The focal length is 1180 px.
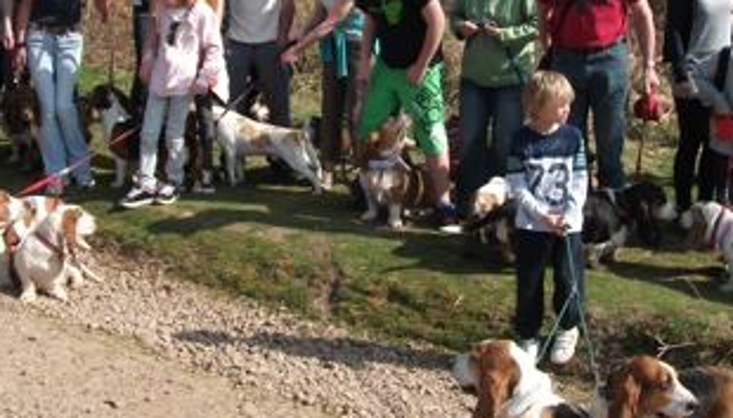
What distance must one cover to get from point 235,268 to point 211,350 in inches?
38.9

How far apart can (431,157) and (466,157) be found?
0.26 m

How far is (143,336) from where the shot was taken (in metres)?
7.31

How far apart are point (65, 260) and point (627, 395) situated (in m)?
4.11

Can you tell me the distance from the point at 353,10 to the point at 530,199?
11.7 ft

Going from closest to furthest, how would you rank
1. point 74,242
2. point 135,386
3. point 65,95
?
point 135,386
point 74,242
point 65,95

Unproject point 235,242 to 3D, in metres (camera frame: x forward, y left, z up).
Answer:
(8.23, 0.91, -0.23)

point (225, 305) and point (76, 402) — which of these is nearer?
point (76, 402)

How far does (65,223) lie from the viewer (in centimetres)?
773

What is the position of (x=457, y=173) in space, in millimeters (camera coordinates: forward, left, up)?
(8595, -666, 261)

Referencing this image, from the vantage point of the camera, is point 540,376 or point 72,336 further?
point 72,336

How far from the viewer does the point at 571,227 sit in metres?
6.12

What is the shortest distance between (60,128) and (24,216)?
1.62m

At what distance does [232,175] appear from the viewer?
371 inches

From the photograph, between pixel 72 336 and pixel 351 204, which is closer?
pixel 72 336

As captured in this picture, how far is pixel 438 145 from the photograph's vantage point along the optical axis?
8.10m

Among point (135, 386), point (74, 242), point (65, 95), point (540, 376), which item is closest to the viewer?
point (540, 376)

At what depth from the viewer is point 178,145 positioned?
8.91m

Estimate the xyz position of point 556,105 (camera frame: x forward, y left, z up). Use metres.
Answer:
(5.93, -0.97, 0.53)

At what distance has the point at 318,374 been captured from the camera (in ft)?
22.4

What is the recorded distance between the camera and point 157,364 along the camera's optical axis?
6.91m

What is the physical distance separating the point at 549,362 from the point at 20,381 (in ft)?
9.57

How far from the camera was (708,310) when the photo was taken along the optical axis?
22.4 ft
